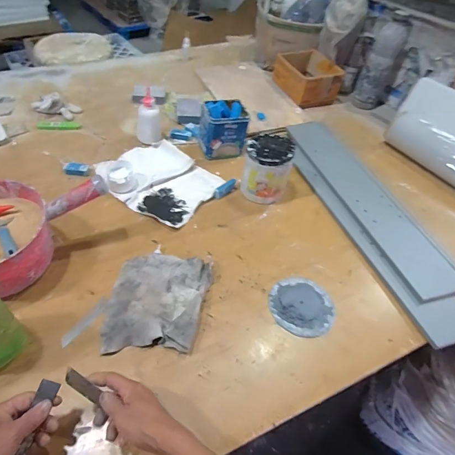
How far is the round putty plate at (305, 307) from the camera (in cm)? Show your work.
Endpoints: (269, 308), (334, 308)
Actual size ≈ 11.7 cm
Size in the image = 334 − 269 = 65 px
Focal length ≈ 340 px
Distance from the camera = focal length × actual size / size in the image = 340 × 11.7 / 65 = 61.2 cm
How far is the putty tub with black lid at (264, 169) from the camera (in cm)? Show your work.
Endpoints: (267, 133), (267, 204)
Actual size ≈ 15.8 cm
Size in the image = 204 − 133 = 71 px
Distance from the camera = focal length × actual size / size in the image = 340 × 15.8 / 71 = 75.7 cm
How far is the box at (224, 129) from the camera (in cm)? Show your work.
Endpoints: (224, 99), (224, 158)
Actual size ≈ 14.7 cm
Size in the image = 158 − 99 = 59 px
Distance from the camera = focal length × actual size / size in the image = 340 × 14.7 / 59 = 84.7 cm
